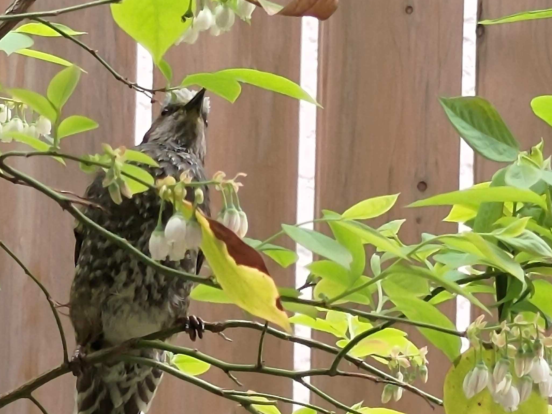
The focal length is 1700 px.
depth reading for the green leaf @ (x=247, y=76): 93.6 centimeters
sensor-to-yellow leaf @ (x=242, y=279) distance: 84.9 centimeters
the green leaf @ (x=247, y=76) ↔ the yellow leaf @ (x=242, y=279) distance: 14.1 centimeters
